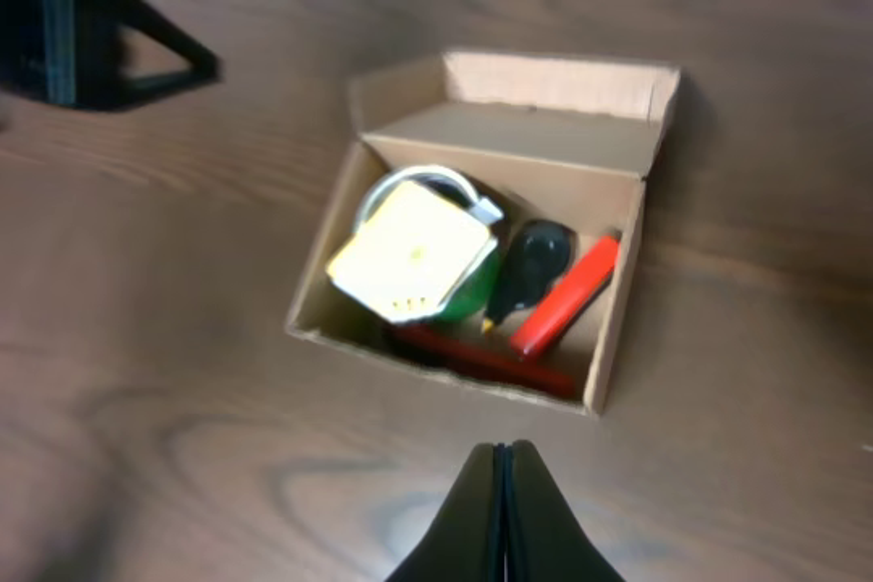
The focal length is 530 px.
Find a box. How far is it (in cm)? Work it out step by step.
Location: (545, 123)
Endpoints: (441, 381), (516, 55)
Size in the image = sqrt((516 - 441)^2 + (381 - 55)^2) = 335 px
Physical size ≈ 26.5 cm
Depth = focal length * physical size / size in the image = 530 * 26.5 / 335 = 41.9 cm
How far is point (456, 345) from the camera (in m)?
0.384
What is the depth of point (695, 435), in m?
0.342
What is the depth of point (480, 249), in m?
0.304
